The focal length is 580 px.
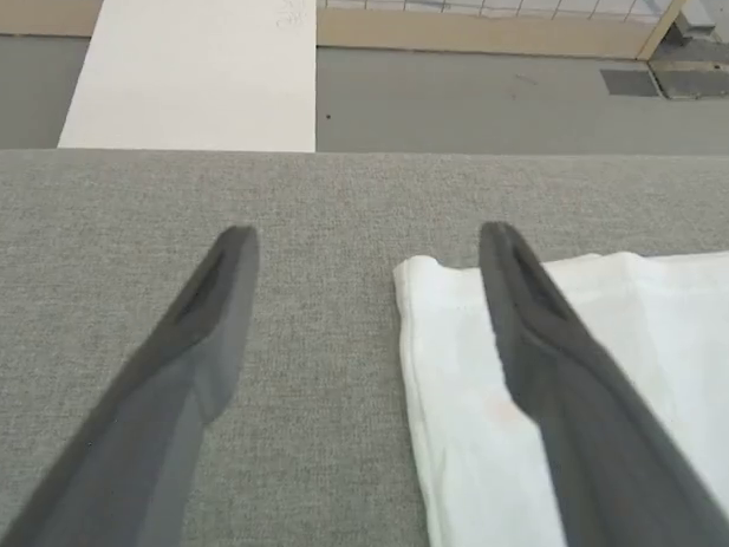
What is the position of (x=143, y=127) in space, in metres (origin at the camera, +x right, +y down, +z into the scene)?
(-0.199, -0.133, 0.507)

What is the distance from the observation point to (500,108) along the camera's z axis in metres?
0.752

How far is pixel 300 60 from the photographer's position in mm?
557

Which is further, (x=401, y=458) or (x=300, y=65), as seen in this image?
(x=300, y=65)

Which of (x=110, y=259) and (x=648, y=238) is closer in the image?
(x=110, y=259)

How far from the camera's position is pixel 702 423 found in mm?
197

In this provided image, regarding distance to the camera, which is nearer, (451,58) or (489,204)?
(489,204)

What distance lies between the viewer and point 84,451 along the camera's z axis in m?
0.067

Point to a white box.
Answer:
(195,53)

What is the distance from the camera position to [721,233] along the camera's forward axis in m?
0.247

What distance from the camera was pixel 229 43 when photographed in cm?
56.1

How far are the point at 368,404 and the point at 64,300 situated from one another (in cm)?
11.5

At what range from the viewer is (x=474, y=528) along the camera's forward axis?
178 millimetres

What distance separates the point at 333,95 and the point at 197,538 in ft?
2.119

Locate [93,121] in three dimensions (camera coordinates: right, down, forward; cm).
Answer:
(-24.5, -13.8, 50.5)

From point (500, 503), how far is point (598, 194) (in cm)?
14.3

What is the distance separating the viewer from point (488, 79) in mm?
773
